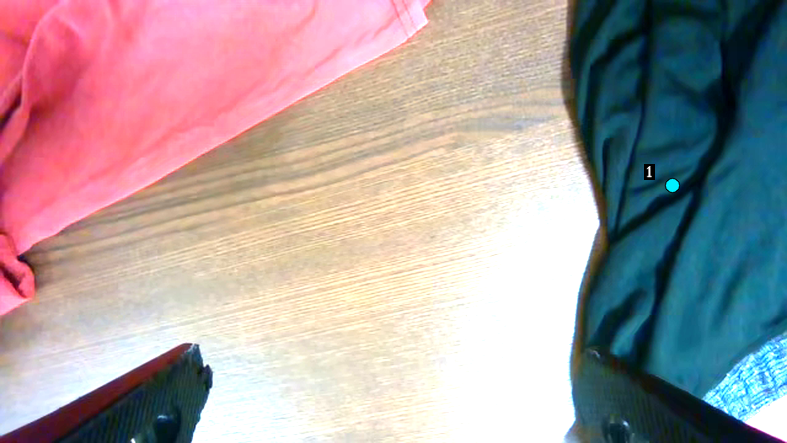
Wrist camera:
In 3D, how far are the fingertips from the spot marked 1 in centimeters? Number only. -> 23.0
